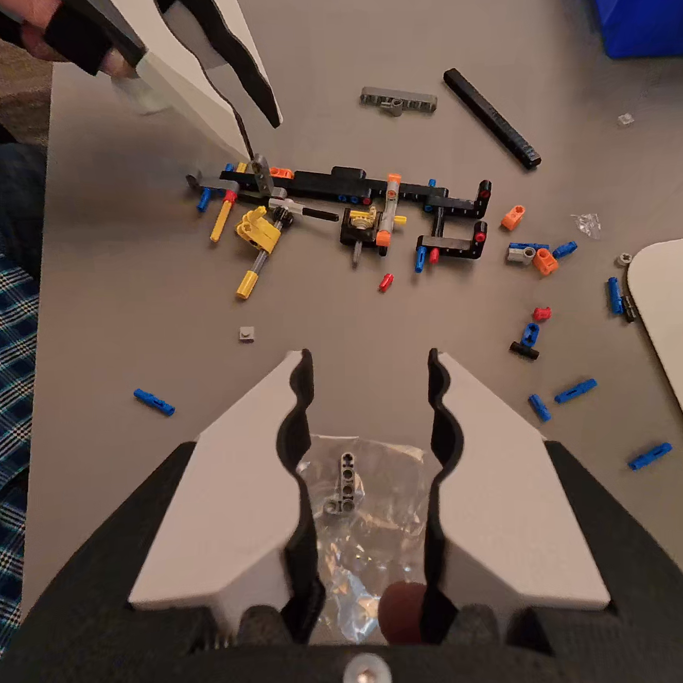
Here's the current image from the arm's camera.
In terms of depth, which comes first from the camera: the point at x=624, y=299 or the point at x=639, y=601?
The point at x=639, y=601.
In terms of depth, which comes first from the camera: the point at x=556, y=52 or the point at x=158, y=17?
The point at x=158, y=17.
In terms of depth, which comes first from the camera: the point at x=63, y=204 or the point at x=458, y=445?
The point at x=458, y=445.
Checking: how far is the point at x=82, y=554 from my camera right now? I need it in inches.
2.6 inches.
